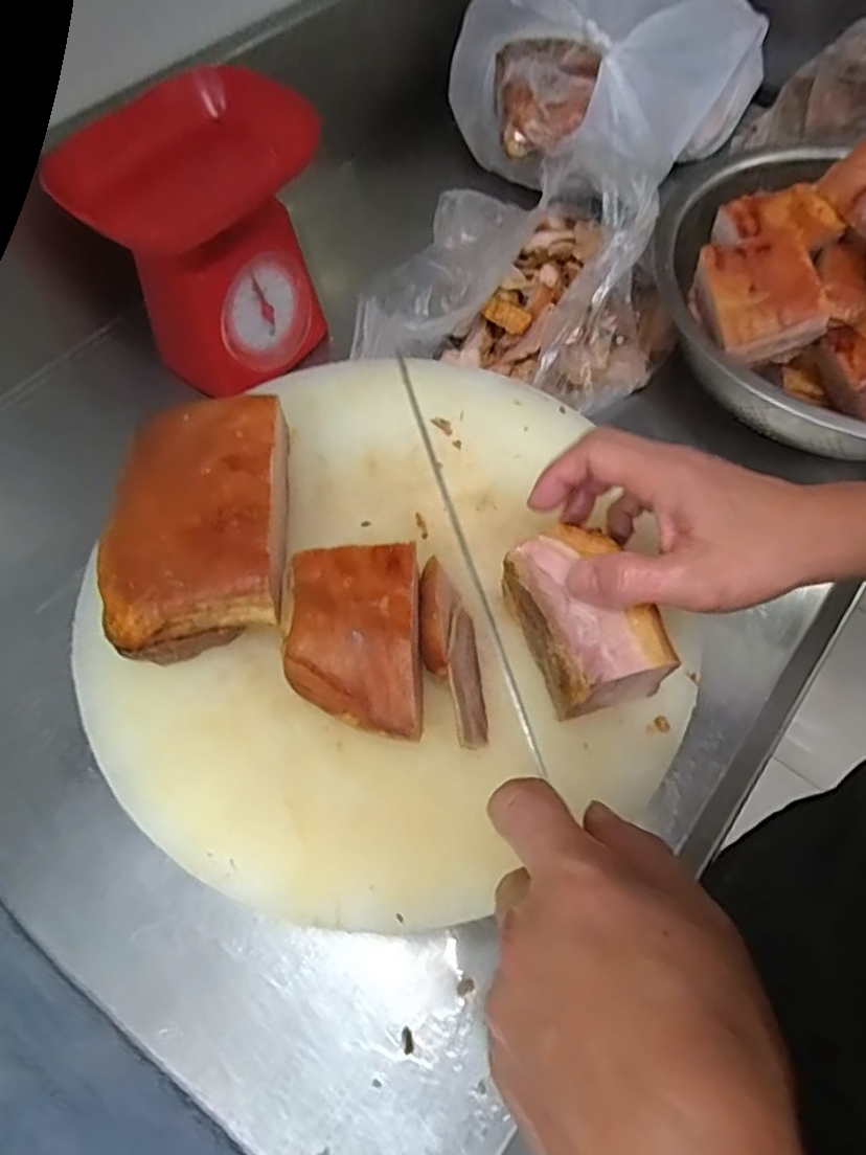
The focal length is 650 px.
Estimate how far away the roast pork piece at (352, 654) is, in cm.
35.2
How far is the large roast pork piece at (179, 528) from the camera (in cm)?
38.2
